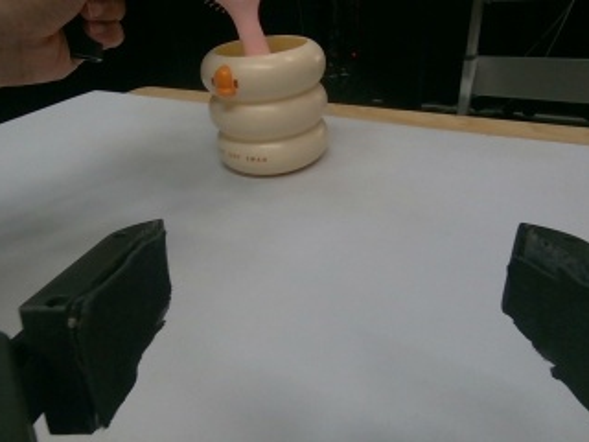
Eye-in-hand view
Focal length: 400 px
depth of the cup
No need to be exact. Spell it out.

Thirty-one centimetres

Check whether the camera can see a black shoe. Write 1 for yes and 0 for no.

0

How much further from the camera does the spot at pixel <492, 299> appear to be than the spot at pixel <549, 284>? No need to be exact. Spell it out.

Thirteen centimetres

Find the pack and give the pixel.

Not visible

